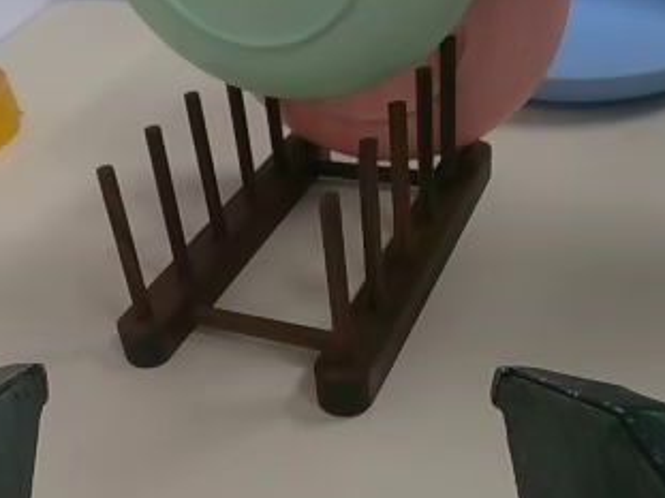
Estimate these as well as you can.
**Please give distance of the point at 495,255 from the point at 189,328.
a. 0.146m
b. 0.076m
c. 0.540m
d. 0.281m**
a

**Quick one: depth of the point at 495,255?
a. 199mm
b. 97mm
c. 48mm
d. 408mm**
d

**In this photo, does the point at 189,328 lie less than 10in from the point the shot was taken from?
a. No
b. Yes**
a

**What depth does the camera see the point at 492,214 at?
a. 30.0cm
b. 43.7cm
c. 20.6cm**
b

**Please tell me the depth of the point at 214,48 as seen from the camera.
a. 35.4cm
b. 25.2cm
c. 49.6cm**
a

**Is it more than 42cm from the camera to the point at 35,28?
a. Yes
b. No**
a

